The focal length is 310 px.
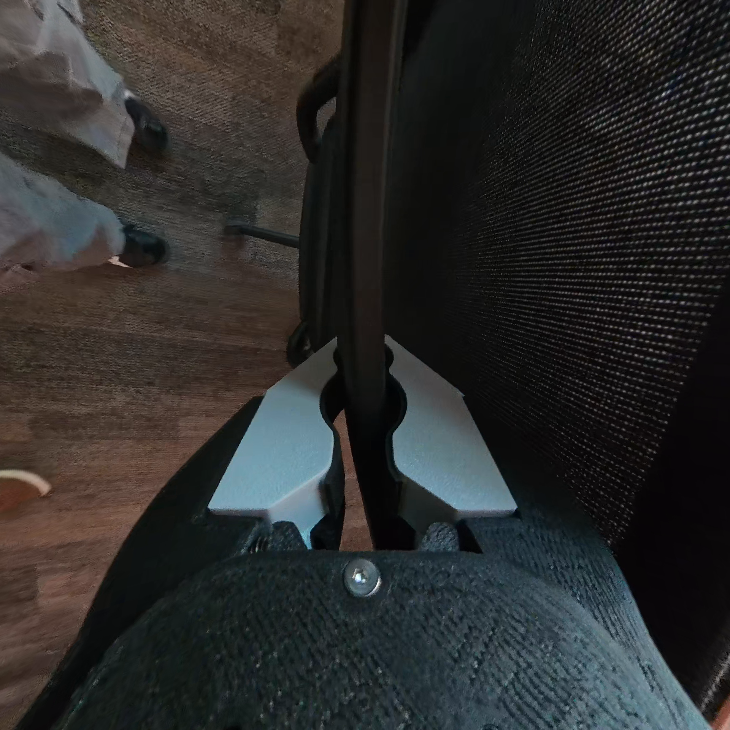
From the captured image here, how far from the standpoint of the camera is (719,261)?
75 mm

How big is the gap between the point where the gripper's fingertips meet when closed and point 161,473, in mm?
1142

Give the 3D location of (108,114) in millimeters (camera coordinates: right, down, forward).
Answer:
(-382, -373, 456)

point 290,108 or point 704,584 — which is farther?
point 290,108

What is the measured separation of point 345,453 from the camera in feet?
4.359

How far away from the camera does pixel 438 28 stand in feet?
0.639

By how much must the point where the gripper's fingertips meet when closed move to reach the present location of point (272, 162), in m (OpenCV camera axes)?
(-0.257, -0.552, 0.703)

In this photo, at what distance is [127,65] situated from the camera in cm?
70.3

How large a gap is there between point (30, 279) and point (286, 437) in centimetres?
61.5

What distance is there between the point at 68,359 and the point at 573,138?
1135 mm

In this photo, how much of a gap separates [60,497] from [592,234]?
135.8 cm

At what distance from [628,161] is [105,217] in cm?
86.6

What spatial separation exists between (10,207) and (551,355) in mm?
603

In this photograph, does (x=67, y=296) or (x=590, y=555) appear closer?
(x=590, y=555)

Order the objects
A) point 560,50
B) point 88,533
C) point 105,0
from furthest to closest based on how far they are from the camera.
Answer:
point 88,533 → point 105,0 → point 560,50

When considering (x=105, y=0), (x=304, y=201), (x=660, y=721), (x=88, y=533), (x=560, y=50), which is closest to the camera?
(x=660, y=721)

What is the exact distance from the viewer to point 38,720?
0.040m

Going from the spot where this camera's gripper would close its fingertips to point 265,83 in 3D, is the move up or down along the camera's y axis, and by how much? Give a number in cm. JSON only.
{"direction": "up", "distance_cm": 72.0}

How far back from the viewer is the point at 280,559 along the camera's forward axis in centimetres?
5.2

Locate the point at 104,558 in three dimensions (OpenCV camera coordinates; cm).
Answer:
(-86.6, 64.5, 101.9)

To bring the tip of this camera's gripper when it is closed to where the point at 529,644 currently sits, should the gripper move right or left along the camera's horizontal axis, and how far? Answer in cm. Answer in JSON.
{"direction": "right", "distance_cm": 2.3}

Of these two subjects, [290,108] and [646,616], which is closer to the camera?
[646,616]

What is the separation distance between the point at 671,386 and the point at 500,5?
199mm

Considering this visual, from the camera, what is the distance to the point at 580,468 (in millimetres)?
106

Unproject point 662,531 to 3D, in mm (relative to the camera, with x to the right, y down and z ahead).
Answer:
(81, 45, 83)

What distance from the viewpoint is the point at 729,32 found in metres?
0.072

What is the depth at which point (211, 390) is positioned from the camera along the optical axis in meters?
0.983
